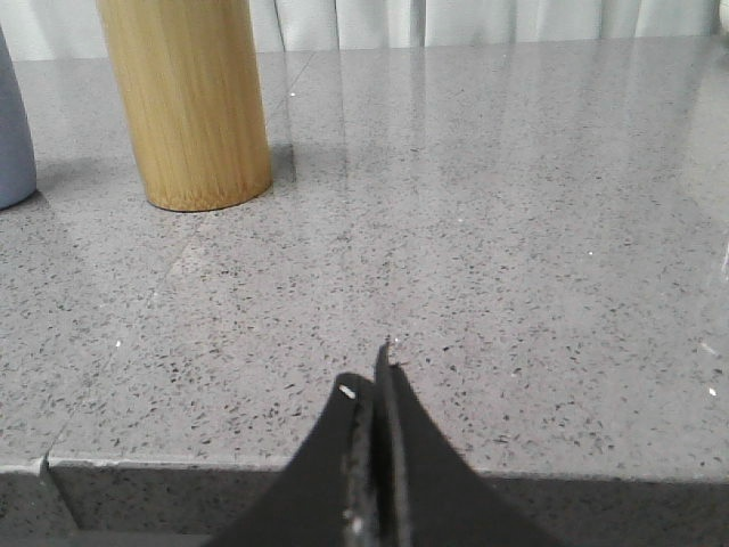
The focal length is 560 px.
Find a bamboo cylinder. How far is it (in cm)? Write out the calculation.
Pixel: (183, 54)
Endpoints: (126, 109), (259, 90)
Apparent size = √((259 - 126)² + (109 - 90)²) = 134 px
Real size ≈ 7.5 cm
Distance from the camera = focal length · real size / apparent size = 560 · 7.5 / 134 = 31.3 cm
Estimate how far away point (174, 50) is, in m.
0.29
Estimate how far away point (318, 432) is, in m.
0.09
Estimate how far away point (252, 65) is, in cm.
31.9
